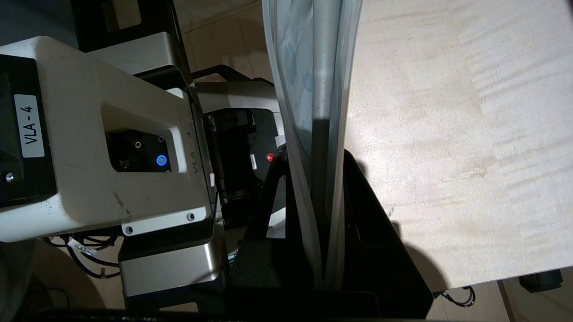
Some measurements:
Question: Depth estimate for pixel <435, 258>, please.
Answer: I'd estimate 231 mm.

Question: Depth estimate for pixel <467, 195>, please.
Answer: I'd estimate 228 mm.

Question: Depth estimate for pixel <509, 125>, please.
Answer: I'd estimate 225 mm.

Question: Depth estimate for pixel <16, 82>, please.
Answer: I'd estimate 178 mm.

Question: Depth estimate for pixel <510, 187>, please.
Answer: I'd estimate 223 mm.

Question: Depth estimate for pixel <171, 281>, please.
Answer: I'd estimate 405 mm.

